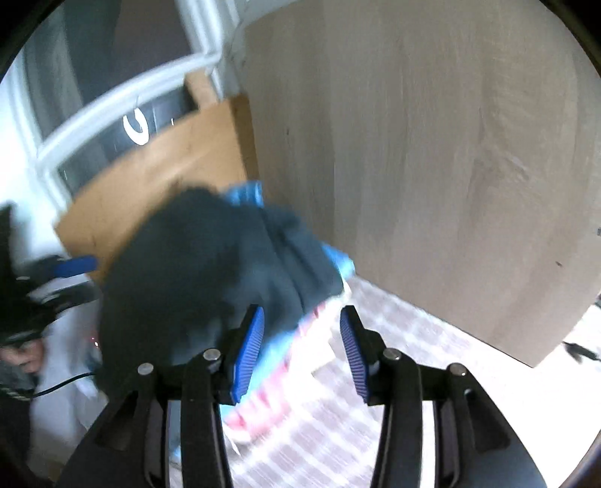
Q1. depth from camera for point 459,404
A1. Maybe 4.5cm.

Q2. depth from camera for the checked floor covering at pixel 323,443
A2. Maybe 19.8cm.

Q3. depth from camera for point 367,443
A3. Maybe 18.7cm.

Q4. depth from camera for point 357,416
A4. Maybe 21.4cm.

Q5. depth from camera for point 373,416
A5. Maybe 20.9cm.

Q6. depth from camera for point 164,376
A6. Maybe 6.4cm.

